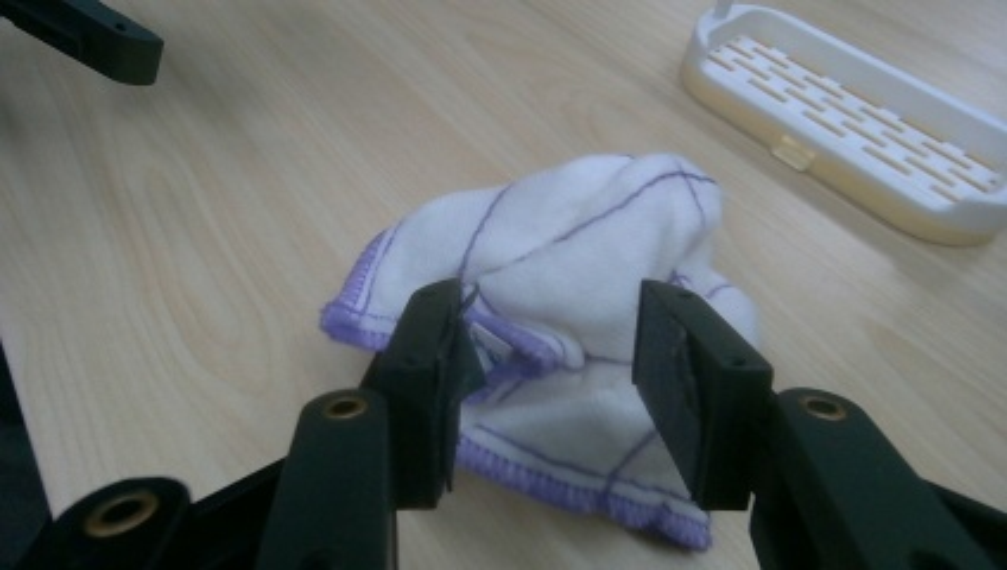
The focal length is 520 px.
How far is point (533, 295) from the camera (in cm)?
10.4
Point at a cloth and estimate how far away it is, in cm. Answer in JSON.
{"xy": [549, 243], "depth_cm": 11.6}
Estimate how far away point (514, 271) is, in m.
0.11
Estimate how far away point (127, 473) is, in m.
0.15
